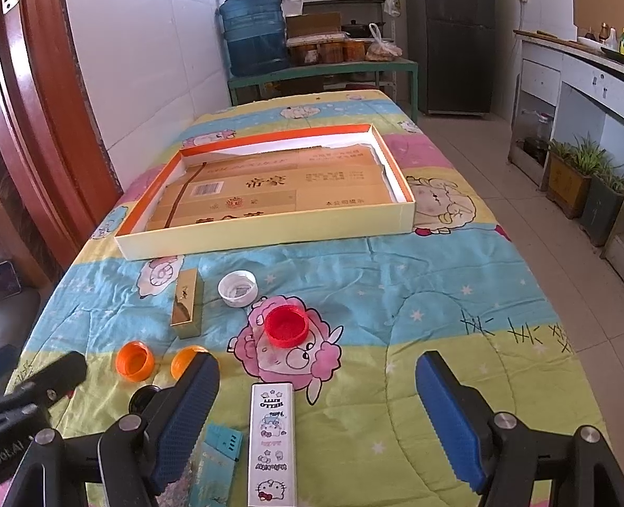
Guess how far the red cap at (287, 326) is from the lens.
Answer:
0.223 m.
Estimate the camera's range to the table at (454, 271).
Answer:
0.249 m.
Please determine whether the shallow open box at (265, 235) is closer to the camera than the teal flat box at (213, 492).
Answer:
No.
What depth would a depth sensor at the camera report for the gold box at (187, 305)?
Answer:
0.231 m.
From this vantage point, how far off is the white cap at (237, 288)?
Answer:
0.257 m.
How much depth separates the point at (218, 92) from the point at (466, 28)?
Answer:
0.619 m.
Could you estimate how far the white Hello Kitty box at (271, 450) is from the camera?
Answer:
0.149 m.
